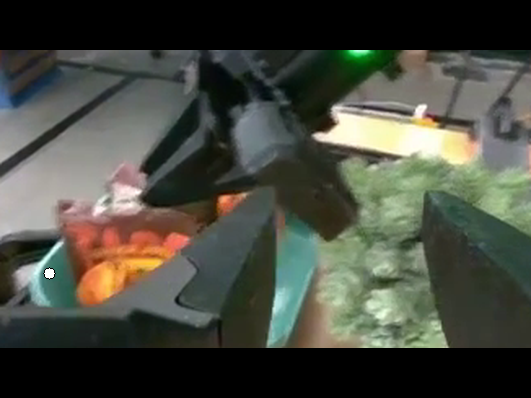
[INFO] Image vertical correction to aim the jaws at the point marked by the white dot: Down.
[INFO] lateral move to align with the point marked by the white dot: Left: 5.7 inches.
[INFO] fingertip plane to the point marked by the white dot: 5.8 inches.
